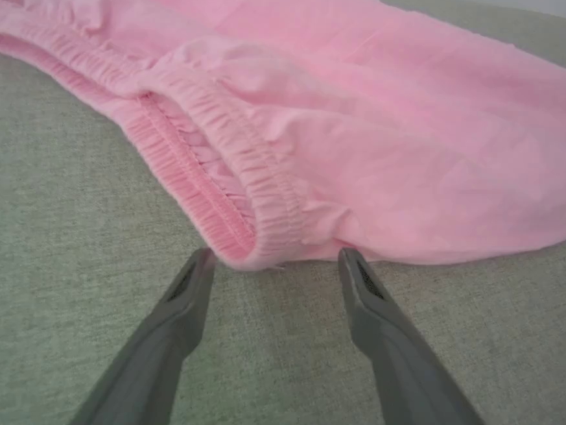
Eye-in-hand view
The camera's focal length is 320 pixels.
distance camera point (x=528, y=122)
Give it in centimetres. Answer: 19.6
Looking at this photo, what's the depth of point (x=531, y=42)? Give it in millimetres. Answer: 334
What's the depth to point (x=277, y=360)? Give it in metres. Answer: 0.116
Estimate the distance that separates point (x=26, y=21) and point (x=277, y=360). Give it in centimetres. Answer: 19.4
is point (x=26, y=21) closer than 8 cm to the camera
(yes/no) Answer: No.
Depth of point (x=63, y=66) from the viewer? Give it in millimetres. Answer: 154
